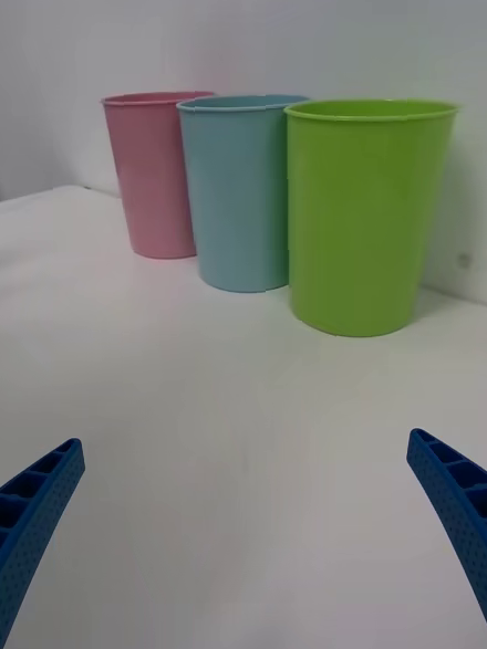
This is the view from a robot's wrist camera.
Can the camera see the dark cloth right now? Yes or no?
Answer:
no
which one closer to camera, point (32, 232) or the pink bin? Reply in plain English. (Use n/a if it's out of view.)
Answer:
The pink bin, it seems.
Does point (275, 42) lie beyond 360mm of the camera? Yes or no?
Answer:
yes
